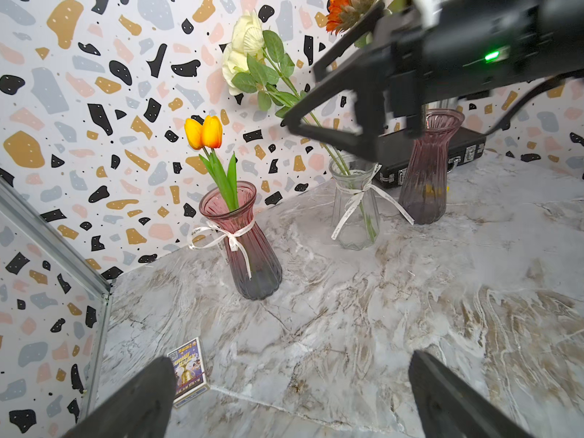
how to center the jaws on the orange tulip seen at (212,140)? left or right, up or down, how much
In centimetres, please. left 11.5 cm, up 3.3 cm
In the approach direction, what's the distance between the fingertips and the orange tulip seen at (212,140) in centimetres? 30.8 cm
